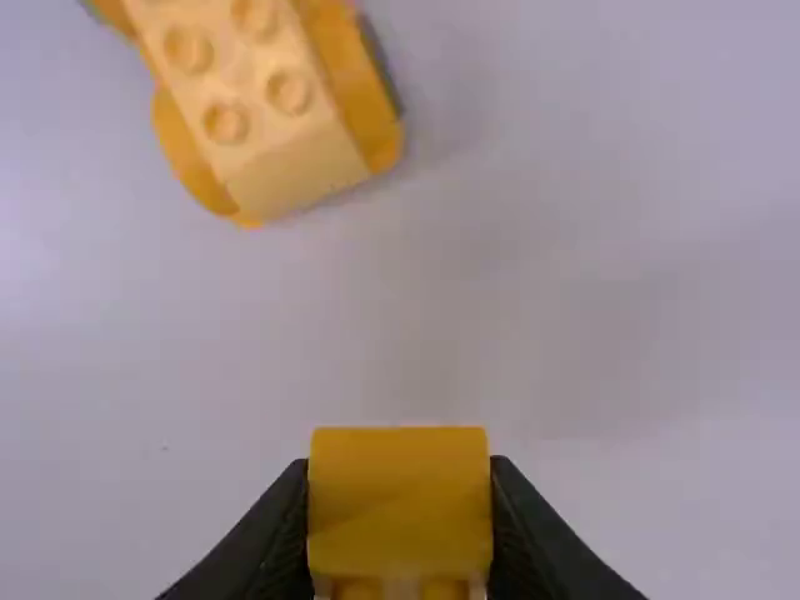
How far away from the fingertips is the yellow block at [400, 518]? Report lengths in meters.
I'd put it at 0.012 meters.
